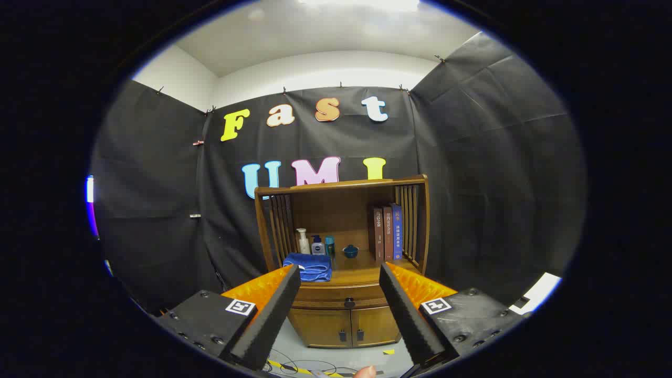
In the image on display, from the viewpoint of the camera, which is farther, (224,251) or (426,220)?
(224,251)

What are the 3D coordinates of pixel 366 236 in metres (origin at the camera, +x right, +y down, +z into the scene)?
(0.134, 0.239, 0.855)

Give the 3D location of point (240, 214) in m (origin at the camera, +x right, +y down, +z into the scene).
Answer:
(-0.757, 0.162, 1.150)

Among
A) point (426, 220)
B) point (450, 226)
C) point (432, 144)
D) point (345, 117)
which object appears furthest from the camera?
point (345, 117)

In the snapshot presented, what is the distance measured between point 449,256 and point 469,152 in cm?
79.3

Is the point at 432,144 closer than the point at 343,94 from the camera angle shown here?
Yes

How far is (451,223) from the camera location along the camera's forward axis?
960 mm

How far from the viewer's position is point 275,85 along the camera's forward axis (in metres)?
1.25

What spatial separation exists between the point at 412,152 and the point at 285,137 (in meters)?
0.99

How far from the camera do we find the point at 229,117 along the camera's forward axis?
117.3 cm

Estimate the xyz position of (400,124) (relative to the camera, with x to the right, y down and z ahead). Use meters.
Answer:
(0.491, -0.667, 1.232)

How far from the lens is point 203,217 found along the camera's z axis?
3.546 feet

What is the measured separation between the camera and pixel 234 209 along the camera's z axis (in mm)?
1142

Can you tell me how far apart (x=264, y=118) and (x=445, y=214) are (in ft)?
5.36

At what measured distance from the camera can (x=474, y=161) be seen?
2.453ft

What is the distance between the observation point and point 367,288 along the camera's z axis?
498mm

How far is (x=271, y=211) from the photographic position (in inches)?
24.46

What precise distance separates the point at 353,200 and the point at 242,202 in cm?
86.9

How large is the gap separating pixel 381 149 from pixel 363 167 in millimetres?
225

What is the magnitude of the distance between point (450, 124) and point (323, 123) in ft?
3.07

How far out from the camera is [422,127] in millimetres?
1192

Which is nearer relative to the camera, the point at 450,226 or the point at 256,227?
the point at 450,226

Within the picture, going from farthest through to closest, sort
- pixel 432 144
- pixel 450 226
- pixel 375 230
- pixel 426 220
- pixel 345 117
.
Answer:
pixel 345 117, pixel 432 144, pixel 450 226, pixel 375 230, pixel 426 220
